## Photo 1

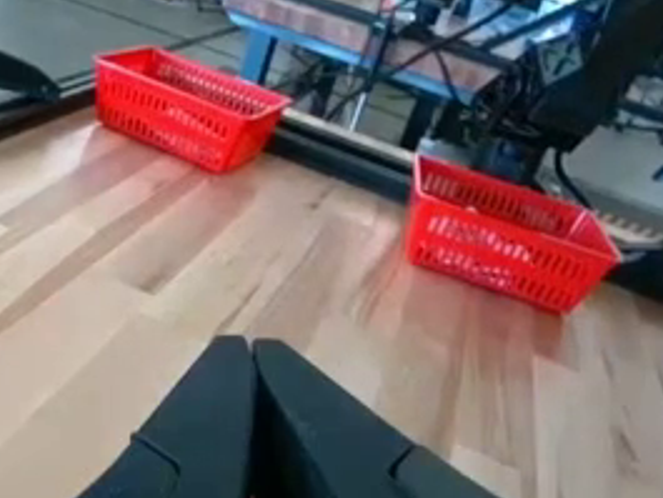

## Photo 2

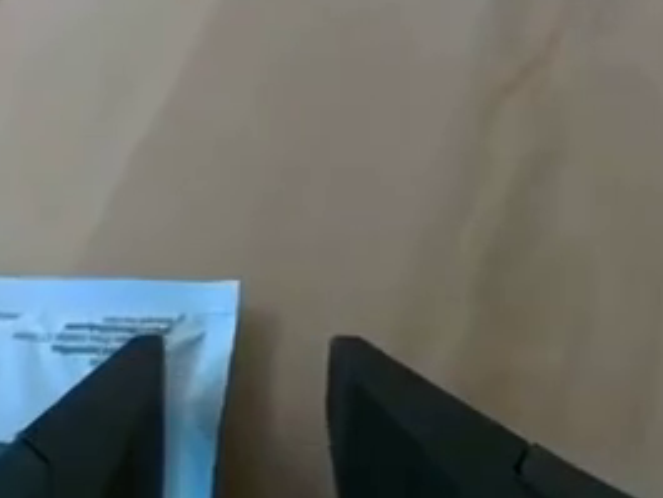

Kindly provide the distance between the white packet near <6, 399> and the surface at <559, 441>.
Straight line: 67 millimeters.
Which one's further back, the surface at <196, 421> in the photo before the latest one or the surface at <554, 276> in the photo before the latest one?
Looks like the surface at <554, 276> in the photo before the latest one.
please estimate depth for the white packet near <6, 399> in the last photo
100 millimeters.
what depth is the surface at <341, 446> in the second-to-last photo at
Looks like 75 millimeters.
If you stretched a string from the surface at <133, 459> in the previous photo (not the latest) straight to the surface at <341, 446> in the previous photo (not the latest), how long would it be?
Roughly 19 millimeters.
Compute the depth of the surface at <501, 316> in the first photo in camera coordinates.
The depth is 607 millimeters.
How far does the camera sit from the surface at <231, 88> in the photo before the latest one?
755 millimeters from the camera.
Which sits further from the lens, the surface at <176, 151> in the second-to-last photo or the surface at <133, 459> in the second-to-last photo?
The surface at <176, 151> in the second-to-last photo is the farther one.
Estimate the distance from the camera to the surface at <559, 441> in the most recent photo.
I'd estimate 97 millimeters.
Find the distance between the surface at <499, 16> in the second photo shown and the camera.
The depth is 124 millimeters.
